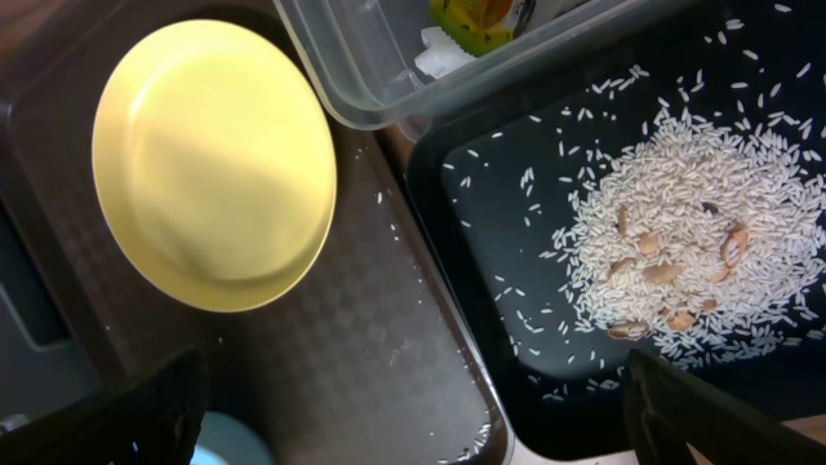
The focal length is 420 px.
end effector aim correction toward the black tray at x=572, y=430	Right 9.6 cm / down 13.9 cm
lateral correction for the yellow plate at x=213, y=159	Left
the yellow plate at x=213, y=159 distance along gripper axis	20.6 cm
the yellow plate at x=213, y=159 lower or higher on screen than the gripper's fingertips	Higher
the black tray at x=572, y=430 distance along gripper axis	10.4 cm
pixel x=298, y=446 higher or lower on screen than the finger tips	Lower
